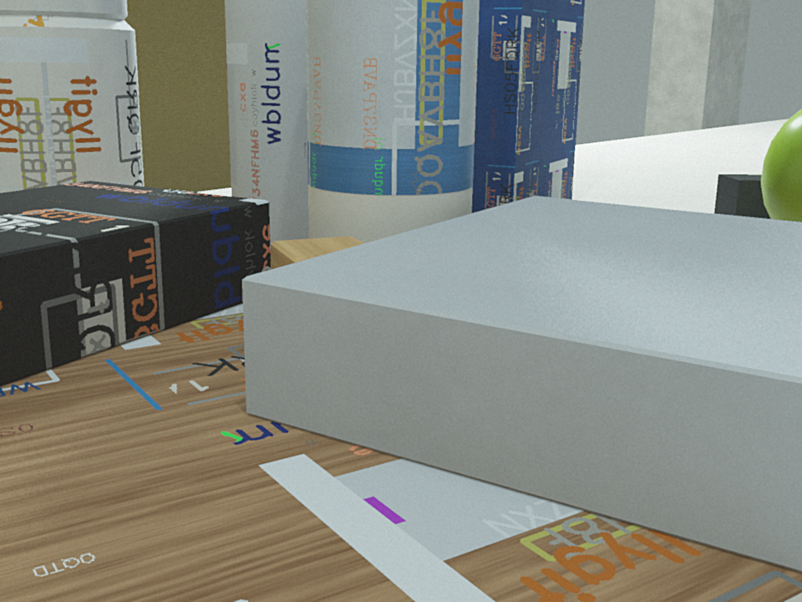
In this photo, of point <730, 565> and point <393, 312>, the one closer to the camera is point <730, 565>.
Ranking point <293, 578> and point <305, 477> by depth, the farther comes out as point <305, 477>.
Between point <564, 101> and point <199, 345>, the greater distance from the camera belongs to point <564, 101>.
